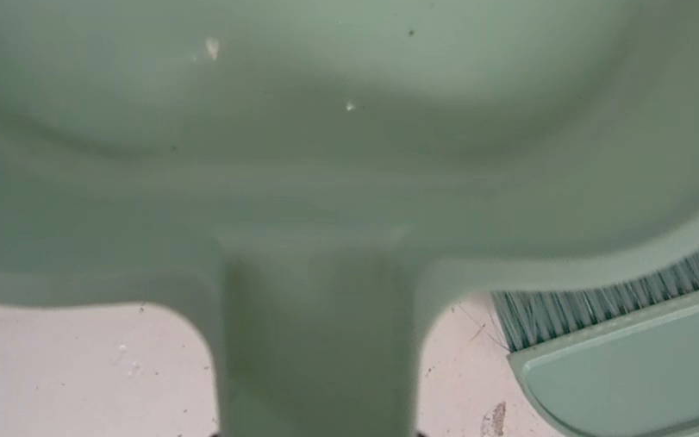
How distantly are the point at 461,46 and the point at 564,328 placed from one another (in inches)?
9.44

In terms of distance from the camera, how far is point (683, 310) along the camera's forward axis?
27.7cm

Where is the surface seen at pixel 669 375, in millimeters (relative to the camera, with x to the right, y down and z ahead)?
(145, 64, 284)

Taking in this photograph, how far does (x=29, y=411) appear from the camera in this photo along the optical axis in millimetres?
262

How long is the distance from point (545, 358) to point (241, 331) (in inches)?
9.83

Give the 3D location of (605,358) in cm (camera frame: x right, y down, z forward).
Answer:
(11.9, 5.9, 29.0)

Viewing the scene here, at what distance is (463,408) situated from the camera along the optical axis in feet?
1.195

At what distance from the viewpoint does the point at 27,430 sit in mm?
262

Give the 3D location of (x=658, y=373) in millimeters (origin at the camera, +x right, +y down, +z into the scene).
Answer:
(140, 64, 285)

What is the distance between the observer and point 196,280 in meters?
0.071

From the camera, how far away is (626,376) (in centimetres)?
28.8

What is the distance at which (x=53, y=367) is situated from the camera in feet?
0.868

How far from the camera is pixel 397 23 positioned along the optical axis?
0.090 metres

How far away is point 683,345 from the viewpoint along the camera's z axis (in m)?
0.281
